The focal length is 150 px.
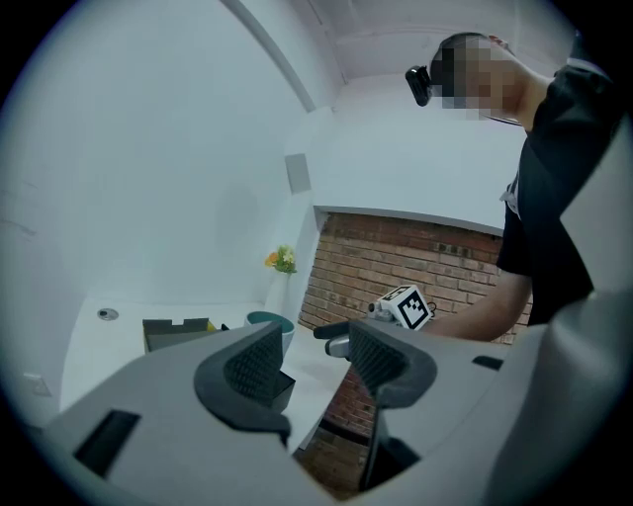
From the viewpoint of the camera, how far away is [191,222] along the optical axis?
460 millimetres

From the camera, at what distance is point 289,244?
0.809m

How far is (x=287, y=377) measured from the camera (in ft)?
0.742

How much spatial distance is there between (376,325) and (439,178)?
874 millimetres

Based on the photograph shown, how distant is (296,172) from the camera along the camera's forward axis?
2.597ft

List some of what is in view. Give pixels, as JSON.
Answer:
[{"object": "cup", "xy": [269, 319]}]

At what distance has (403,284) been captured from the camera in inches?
27.66

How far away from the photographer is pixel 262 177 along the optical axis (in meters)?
0.689

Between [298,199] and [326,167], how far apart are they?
284 mm

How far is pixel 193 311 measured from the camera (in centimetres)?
46.8

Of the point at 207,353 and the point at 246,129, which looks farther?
the point at 246,129

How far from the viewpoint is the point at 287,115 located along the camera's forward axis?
0.696m

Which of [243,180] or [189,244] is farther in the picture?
[243,180]

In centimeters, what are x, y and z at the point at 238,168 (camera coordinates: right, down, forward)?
(-34.7, -37.5, 57.3)

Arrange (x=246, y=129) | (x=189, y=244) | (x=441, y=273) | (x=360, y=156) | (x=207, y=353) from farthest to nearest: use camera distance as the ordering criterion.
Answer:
(x=360, y=156)
(x=441, y=273)
(x=246, y=129)
(x=189, y=244)
(x=207, y=353)

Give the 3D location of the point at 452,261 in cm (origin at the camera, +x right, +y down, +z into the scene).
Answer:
(69.7, 4.7, 61.1)

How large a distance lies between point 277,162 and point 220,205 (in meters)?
0.403

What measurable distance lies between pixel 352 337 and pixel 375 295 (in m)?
0.741
